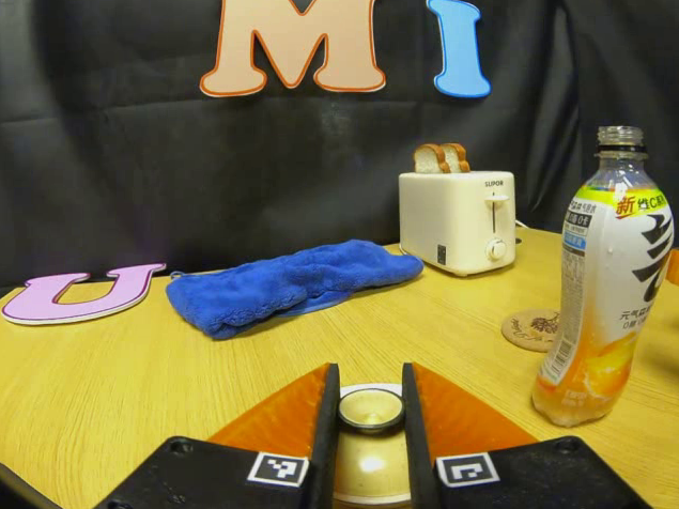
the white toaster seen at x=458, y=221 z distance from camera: 0.491 metres.
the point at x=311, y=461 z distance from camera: 0.080 metres.
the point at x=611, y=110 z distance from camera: 0.728 metres.
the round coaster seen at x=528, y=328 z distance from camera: 0.308 metres.
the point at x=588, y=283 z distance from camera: 0.137 metres.
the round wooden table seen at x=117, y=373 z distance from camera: 0.254 metres.
